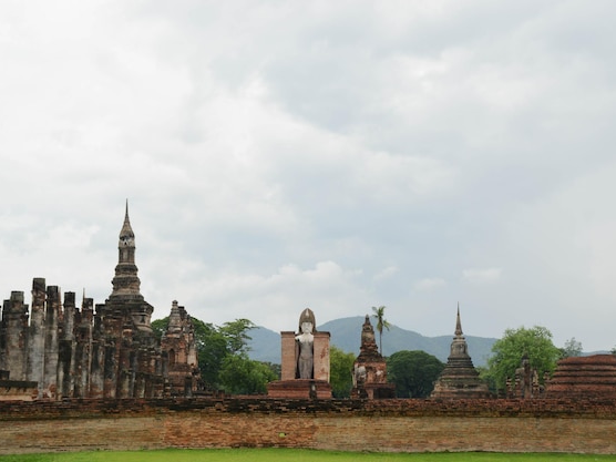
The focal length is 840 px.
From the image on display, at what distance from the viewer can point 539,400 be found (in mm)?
19947

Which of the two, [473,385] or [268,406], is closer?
[268,406]

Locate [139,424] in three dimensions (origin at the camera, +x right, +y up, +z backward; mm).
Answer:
(-3817, -4382, -19094)

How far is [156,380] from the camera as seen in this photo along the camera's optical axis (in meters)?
42.2

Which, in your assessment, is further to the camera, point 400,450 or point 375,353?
point 375,353

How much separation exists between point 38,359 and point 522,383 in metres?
35.0

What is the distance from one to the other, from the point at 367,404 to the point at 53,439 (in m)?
7.06

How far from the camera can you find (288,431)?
19.3m

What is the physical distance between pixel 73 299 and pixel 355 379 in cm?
2379

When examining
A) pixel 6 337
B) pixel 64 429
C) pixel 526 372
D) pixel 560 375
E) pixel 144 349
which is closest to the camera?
pixel 64 429

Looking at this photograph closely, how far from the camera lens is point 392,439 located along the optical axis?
63.3 ft

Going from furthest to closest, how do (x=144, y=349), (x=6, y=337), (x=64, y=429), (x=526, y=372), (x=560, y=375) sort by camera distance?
(x=526, y=372)
(x=144, y=349)
(x=560, y=375)
(x=6, y=337)
(x=64, y=429)

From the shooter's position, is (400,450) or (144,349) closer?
(400,450)

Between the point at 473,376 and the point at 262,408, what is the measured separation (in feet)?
137

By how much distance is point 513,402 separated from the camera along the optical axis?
1977 centimetres

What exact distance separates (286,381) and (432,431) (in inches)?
287

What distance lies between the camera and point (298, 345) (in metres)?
26.9

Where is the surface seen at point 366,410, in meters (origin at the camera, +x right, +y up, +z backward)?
(1.34, -4.14, -19.42)

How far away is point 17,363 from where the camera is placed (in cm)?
2742

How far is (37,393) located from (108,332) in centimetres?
1116

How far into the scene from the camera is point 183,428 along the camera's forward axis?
1913 centimetres

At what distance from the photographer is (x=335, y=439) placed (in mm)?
19258

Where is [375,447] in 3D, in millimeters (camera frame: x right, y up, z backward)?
(1533, -4939, -19228)
